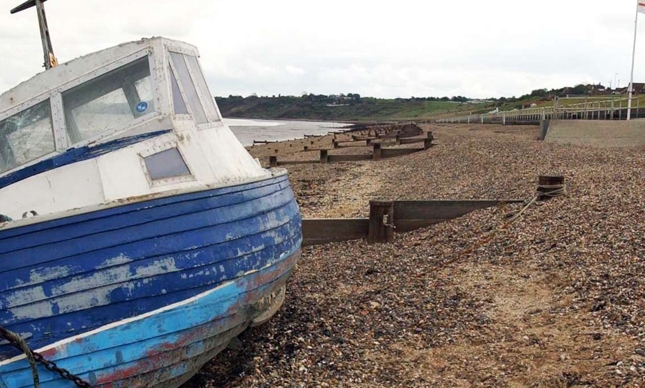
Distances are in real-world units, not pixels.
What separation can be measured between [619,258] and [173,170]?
5.61 m

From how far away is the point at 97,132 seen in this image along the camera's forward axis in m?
6.56

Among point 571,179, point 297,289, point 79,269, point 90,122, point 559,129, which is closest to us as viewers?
point 79,269

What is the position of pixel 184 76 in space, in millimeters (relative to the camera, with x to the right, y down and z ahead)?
(-1478, -1253, 7587)

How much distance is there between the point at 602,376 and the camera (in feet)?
18.9

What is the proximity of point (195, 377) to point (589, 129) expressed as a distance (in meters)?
27.8

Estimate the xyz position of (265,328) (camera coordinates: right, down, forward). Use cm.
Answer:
(-66, 155, 802)

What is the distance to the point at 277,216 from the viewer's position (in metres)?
7.58

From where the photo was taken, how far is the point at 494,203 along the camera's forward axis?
12.8 m

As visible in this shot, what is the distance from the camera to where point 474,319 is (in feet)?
25.6

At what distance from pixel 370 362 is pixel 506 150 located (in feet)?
65.3

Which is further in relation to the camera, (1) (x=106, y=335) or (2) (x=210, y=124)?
(2) (x=210, y=124)

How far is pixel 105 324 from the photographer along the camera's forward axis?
213 inches

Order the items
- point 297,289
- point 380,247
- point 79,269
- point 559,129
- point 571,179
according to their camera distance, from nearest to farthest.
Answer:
point 79,269 < point 297,289 < point 380,247 < point 571,179 < point 559,129

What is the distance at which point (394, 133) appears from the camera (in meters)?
51.2

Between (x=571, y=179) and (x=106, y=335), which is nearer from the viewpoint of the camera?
(x=106, y=335)

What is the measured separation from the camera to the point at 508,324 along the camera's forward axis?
752cm

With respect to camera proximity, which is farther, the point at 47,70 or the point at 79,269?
the point at 47,70

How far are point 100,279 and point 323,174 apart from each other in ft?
65.9

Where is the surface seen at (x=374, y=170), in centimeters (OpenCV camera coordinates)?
(189, -86, 2588)

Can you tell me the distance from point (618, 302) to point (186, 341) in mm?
4537

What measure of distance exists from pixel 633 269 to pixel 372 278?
137 inches

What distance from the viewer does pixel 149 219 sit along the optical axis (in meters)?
5.62
